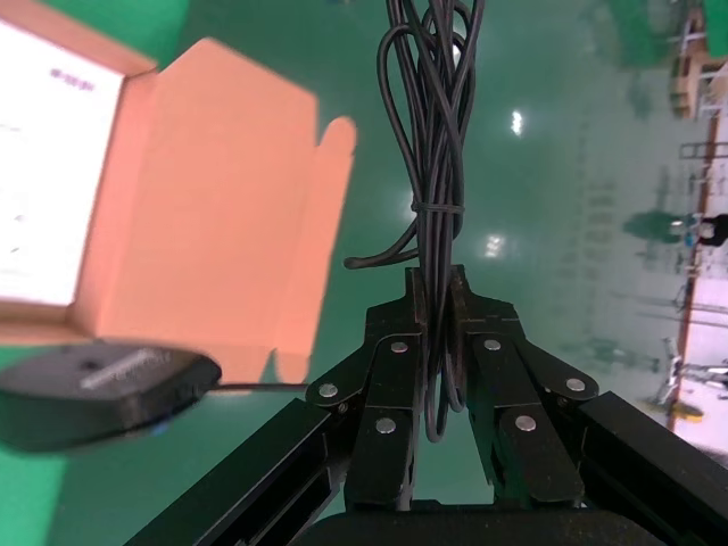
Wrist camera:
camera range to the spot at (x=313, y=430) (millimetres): 91
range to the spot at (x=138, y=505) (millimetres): 506
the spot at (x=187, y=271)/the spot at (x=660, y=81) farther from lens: spot at (x=660, y=81)
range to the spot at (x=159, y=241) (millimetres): 437
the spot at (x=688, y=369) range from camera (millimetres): 3524
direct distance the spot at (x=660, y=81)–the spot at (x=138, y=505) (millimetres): 2648
